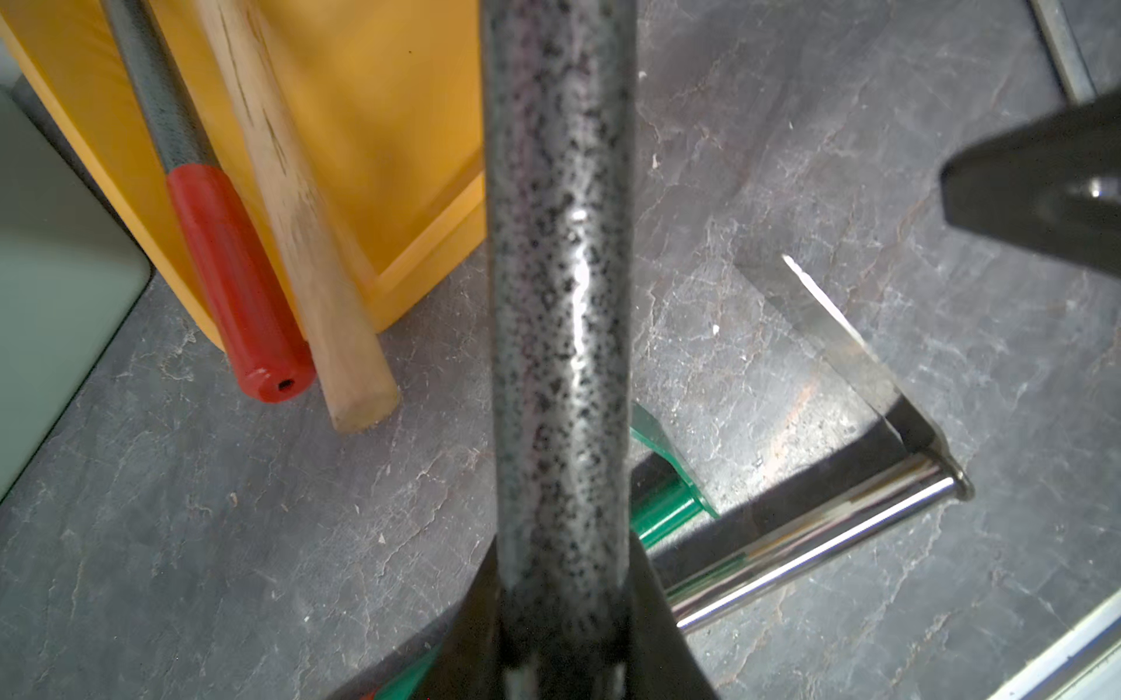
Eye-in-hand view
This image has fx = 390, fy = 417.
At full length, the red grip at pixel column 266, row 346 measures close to 11.6cm.
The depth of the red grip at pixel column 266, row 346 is 15.6cm.
